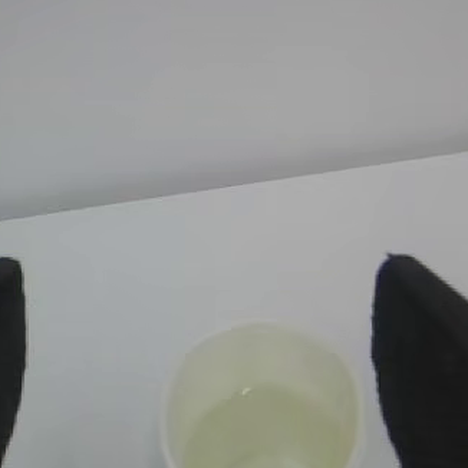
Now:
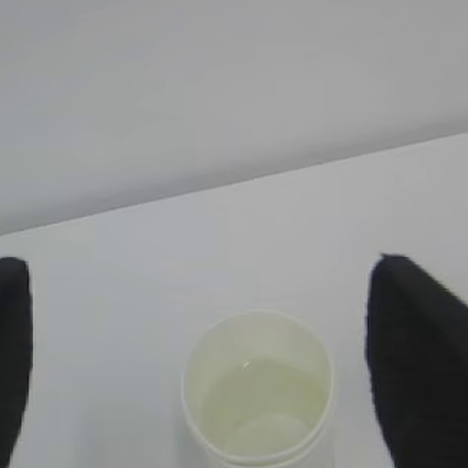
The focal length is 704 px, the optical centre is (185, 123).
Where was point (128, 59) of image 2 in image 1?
[130, 28]
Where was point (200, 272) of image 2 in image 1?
[195, 279]
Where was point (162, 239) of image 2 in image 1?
[155, 240]
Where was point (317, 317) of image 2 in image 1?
[333, 342]
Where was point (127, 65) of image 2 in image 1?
[128, 35]
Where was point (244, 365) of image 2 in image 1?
[243, 391]
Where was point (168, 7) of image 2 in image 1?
out of view
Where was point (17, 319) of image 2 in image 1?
on the gripper
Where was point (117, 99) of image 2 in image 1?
[114, 75]
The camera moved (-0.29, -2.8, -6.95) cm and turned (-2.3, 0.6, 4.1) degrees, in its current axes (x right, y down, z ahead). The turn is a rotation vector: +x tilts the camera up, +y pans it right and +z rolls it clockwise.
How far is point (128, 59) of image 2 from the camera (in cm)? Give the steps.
In image 1: (130, 28)
Lens distortion: small
With the camera's turn undone = (130, 28) rotated by (2.3, -0.6, -4.1) degrees = (115, 3)
Disparity in y = 3 - 59 = -56 px
Pixels from centre = 3 - 123 = -120 px
Depth = (focal length × move down - pixels from centre × move ahead) / disparity = (704 × (-2.8) - (-120) × (-6.95)) / (-56) = (-1971.2 - 834) / (-56) = -2805.2 / (-56) = 50.1 cm
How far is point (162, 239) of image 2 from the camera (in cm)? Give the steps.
In image 1: (155, 240)
Lens distortion: small
With the camera's turn undone = (155, 240) rotated by (2.3, -0.6, -4.1) degrees = (155, 213)
Disparity in y = 213 - 239 = -26 px
Pixels from centre = 213 - 123 = 90 px
Depth = (focal length × move down - pixels from centre × move ahead) / disparity = (704 × (-2.8) - 90 × (-6.95)) / (-26) = (-1971.2 - (-625.5)) / (-26) = -1345.7 / (-26) = 51.8 cm
